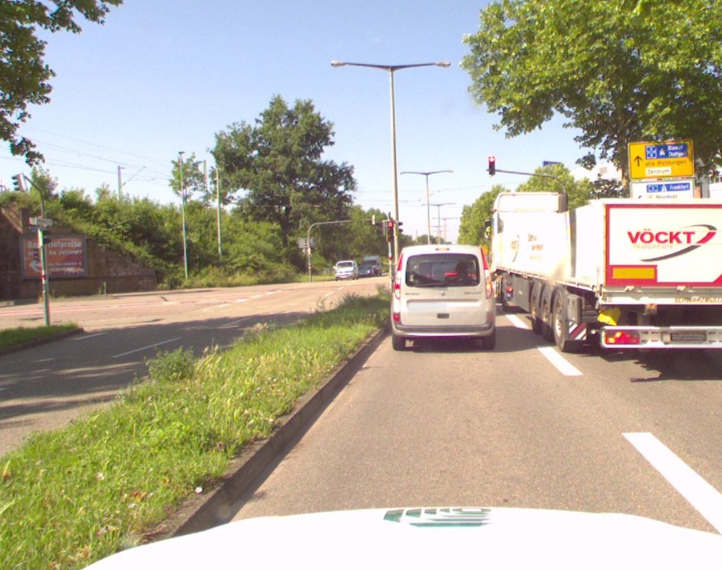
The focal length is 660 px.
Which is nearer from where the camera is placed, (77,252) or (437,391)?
(437,391)

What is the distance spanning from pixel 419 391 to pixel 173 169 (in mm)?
58290

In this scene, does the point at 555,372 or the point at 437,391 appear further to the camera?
the point at 555,372

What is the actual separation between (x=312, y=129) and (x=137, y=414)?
243ft

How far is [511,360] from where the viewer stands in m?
10.3

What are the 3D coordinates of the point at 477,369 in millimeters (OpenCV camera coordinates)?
(1640, 1147, 9039)

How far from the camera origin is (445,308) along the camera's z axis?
10716 millimetres

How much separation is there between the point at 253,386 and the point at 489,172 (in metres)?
23.8

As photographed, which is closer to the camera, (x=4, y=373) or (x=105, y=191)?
(x=4, y=373)

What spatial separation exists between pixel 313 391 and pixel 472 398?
5.61 feet

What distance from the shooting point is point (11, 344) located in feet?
51.7

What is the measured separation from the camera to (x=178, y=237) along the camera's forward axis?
54530mm

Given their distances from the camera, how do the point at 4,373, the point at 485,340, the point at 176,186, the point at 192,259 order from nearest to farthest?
the point at 485,340
the point at 4,373
the point at 192,259
the point at 176,186

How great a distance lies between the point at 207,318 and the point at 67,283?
28.8 metres

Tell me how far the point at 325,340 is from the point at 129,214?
148ft

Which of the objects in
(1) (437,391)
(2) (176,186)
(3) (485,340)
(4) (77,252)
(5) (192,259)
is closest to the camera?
(1) (437,391)

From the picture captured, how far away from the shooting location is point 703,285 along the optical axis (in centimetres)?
748

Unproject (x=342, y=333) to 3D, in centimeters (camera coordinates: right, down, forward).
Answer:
(-25, 79, 1107)

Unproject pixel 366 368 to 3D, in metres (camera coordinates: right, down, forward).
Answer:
(0.13, 1.16, 9.48)

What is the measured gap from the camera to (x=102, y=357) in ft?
43.2

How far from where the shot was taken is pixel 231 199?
77380 mm

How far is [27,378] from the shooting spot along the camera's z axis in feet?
35.8

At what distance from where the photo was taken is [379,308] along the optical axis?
17.1 m
